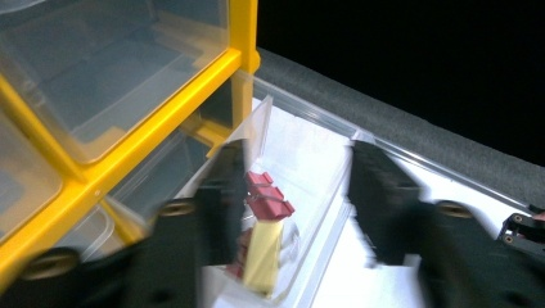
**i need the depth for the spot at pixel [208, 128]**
260 mm

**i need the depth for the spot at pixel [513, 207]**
393 mm

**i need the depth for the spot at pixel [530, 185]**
1102 mm

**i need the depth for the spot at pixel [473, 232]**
64 mm

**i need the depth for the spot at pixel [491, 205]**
388 mm

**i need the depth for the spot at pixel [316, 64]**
1290 mm

